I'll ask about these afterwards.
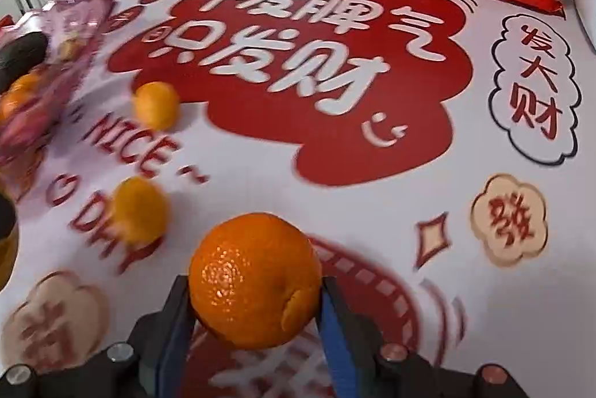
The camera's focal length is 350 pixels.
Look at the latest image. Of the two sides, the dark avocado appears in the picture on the left.
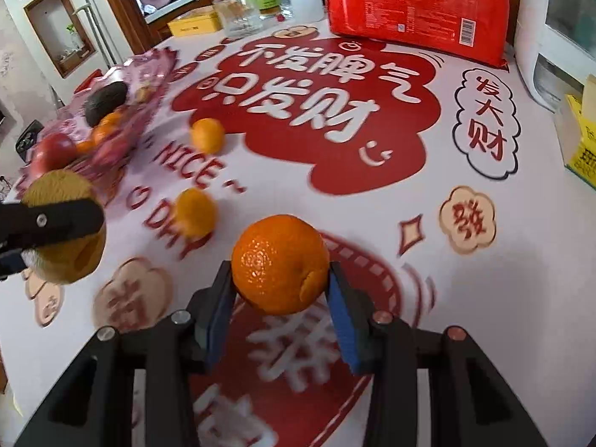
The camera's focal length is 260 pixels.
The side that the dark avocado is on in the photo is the left.
